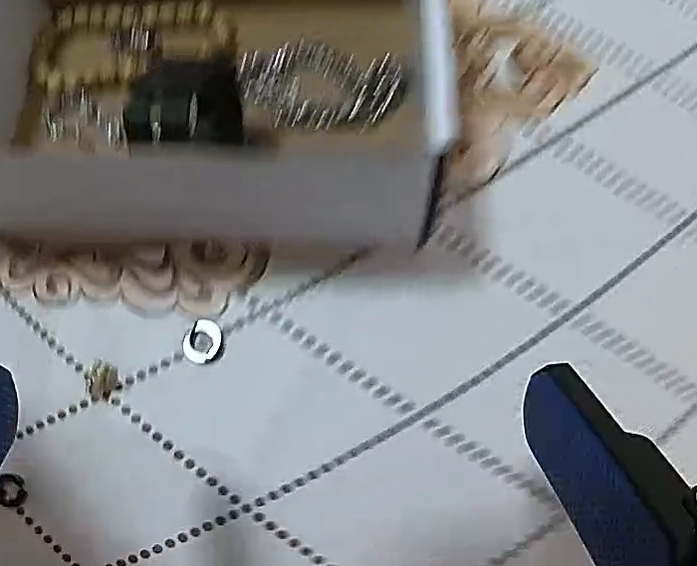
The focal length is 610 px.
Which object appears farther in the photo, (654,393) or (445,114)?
(654,393)

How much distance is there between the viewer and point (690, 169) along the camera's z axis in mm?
218

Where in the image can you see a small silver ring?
(203, 341)

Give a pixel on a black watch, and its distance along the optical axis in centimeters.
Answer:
(186, 105), 15.1 centimeters

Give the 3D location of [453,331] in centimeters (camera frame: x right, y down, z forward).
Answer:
(3.5, 1.7, 20.4)

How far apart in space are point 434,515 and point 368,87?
0.514ft

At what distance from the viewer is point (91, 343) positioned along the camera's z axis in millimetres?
206

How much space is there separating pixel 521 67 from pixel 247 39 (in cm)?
11.5

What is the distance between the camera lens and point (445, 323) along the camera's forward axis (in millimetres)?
205

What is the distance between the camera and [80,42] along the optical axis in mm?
242

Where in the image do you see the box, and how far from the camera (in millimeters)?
(174, 193), 174 millimeters

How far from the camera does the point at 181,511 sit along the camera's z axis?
0.189 metres

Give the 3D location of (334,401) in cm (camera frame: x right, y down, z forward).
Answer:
(-0.4, 3.9, 19.9)

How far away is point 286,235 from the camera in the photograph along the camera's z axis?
0.671 feet

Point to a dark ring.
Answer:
[10, 491]

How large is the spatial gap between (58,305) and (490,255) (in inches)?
6.20

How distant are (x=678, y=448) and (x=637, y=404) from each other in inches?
0.93

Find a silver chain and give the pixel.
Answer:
(324, 79)

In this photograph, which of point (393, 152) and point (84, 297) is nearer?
point (393, 152)

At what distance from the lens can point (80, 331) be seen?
0.207m

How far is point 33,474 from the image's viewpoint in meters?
0.192

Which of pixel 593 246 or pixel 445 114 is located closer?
pixel 445 114

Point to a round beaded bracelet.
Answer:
(129, 19)
